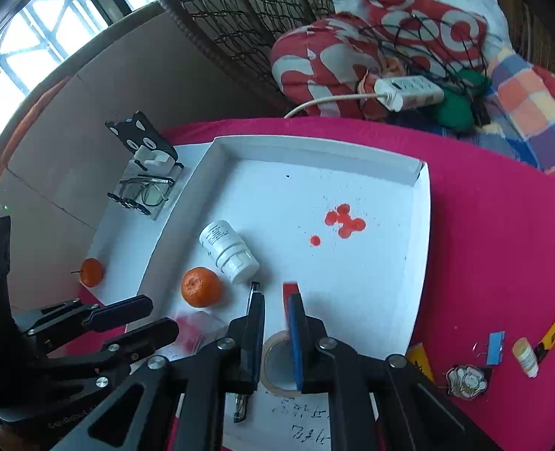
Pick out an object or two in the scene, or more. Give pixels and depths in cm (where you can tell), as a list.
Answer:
- power strip (407, 88): 23.5 cm
- blue binder clip (495, 346)
- tape roll (277, 364)

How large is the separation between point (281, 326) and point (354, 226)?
112 millimetres

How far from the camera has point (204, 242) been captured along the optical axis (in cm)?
19.7

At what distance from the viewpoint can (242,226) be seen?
0.236 meters

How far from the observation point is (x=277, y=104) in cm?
30.0

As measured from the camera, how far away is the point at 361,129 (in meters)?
0.256

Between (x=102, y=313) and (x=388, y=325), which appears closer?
(x=102, y=313)

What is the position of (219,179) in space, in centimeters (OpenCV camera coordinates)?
(-7.0, -5.6, 26.5)

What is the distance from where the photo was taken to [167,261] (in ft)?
0.718

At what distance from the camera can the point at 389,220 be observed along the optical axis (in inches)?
7.77

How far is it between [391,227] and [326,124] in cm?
15.8

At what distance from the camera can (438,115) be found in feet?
0.845

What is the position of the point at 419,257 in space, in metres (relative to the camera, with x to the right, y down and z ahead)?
(0.111, 0.024, 0.152)

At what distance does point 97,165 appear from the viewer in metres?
0.282

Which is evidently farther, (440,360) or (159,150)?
(159,150)

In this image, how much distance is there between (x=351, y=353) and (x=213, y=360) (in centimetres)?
4.9

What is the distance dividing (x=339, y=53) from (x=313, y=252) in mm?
279

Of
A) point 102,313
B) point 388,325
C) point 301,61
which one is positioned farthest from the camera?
point 301,61
